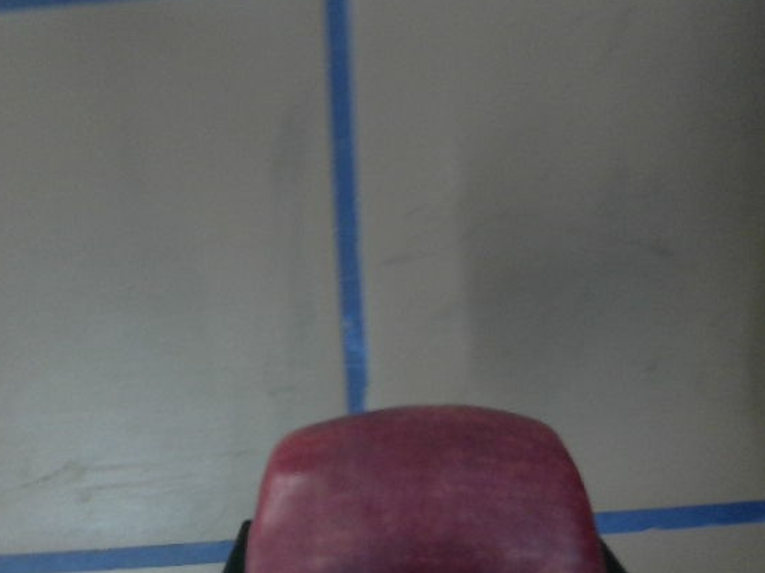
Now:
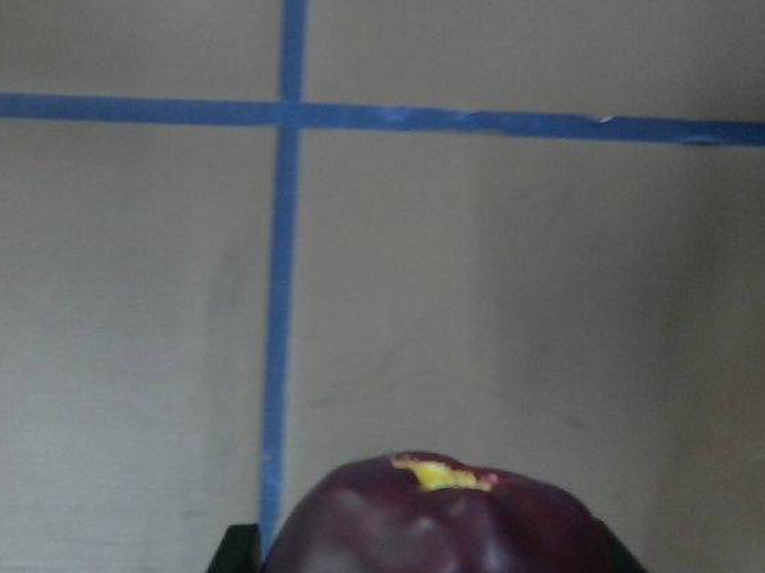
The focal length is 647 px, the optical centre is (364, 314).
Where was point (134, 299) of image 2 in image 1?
[197, 176]
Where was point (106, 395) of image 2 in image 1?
[180, 278]
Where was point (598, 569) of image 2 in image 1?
on the gripper
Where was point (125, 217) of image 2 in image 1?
[180, 93]
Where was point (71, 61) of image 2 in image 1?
out of view
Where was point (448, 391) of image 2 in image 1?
[525, 233]
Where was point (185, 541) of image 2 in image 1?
[275, 420]
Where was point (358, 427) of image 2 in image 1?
[437, 282]
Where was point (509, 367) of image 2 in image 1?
[586, 200]
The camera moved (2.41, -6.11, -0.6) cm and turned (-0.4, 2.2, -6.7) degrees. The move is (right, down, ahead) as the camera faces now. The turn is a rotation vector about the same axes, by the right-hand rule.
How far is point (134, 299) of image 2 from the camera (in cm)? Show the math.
Match in image 1: (197, 176)
Lens distortion: small
With the camera's turn undone = (197, 176) rotated by (0.4, -2.2, 6.7) degrees = (188, 150)
Shift in y = 150 - 299 = -149 px
Pixels from centre = 150 - 314 = -164 px
Depth = (focal length * move down - pixels from centre * move ahead) / shift = (647 * (-6.11) - (-164) * (-0.6)) / (-149) = (-3953.17 - 98.4) / (-149) = -4051.57 / (-149) = 27.2 cm
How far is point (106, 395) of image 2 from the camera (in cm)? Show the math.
Match in image 1: (180, 278)
Lens distortion: small
With the camera's turn undone = (180, 278) rotated by (0.4, -2.2, 6.7) degrees = (159, 250)
Shift in y = 250 - 395 = -145 px
Pixels from centre = 250 - 314 = -64 px
Depth = (focal length * move down - pixels from centre * move ahead) / shift = (647 * (-6.11) - (-64) * (-0.6)) / (-145) = (-3953.17 - 38.4) / (-145) = -3991.57 / (-145) = 27.5 cm
